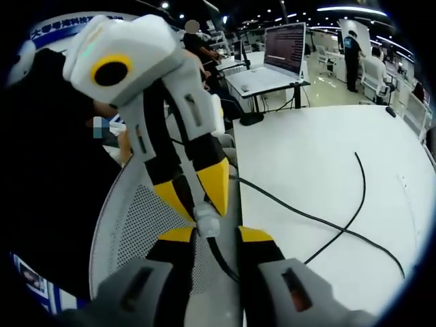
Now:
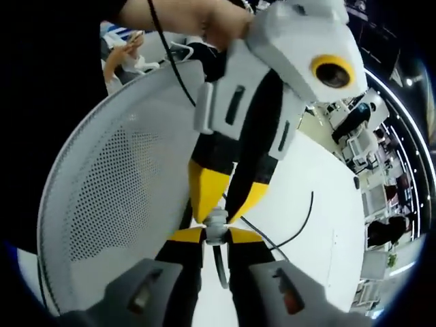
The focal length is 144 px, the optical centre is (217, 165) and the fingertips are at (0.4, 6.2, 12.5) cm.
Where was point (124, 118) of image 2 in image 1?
[139, 179]
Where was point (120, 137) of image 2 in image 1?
[143, 191]
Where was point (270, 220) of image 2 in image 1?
[325, 205]
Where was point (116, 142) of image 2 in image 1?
[141, 197]
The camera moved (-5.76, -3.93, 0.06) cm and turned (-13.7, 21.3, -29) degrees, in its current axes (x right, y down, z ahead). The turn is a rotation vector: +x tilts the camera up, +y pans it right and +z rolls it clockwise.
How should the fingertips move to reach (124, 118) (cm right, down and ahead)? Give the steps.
In image 1: (139, 179)
Lens distortion: noticeable, but triangulation still works here
Corrected for the turn = (139, 179) rotated by (13.7, -21.3, 29) degrees = (58, 70)
Shift in x = 58 - 124 = -66 px
Pixels from centre = 58 - 217 = -159 px
Depth = (focal length · move right - pixels from centre · move ahead) / shift = (144 · (-5.76) - (-159) · 0.06) / (-66) = (-829.44 - (-9.54)) / (-66) = -819.9 / (-66) = 12.4 cm
Right of the camera ≈ -10.0 cm
Down from the camera ≈ -5.0 cm
Offset = (right, down, depth) - fingertips = (-10.0, -5.0, 12.4) - (0.4, 6.2, 12.5) = (-10.4, -11.2, -0.1) cm
Between the fingers? no
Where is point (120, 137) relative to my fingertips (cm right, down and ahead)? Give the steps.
In image 1: (143, 191)
Lens distortion: noticeable, but triangulation still works here
Corrected for the turn = (143, 191) rotated by (13.7, -21.3, 29) degrees = (59, 90)
Shift in x = 59 - 120 = -61 px
Pixels from centre = 59 - 217 = -158 px
Depth = (focal length · move right - pixels from centre · move ahead) / shift = (144 · (-5.76) - (-158) · 0.06) / (-61) = (-829.44 - (-9.48)) / (-61) = -819.96 / (-61) = 13.4 cm
Right of the camera ≈ -11.1 cm
Down from the camera ≈ -3.2 cm
Offset = (right, down, depth) - fingertips = (-11.1, -3.2, 13.4) - (0.4, 6.2, 12.5) = (-11.5, -9.4, 0.9) cm
Between the fingers? no
